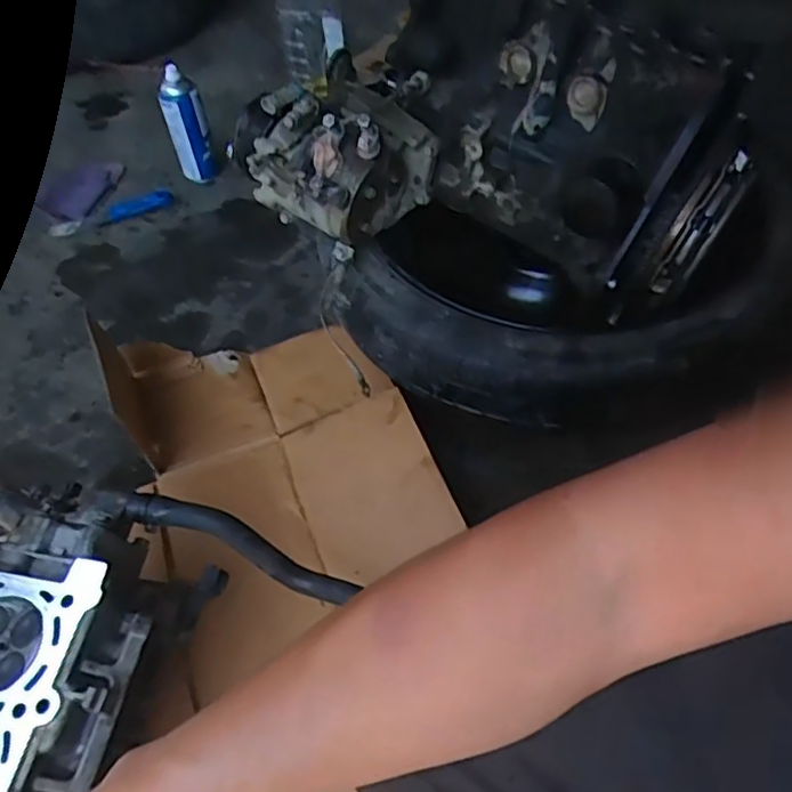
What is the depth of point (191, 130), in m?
1.116
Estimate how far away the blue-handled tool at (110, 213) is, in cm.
113.8
